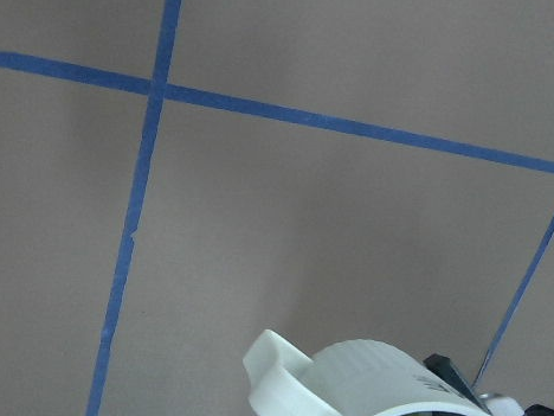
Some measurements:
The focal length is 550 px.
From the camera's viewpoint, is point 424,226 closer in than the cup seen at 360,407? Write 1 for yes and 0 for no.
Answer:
0
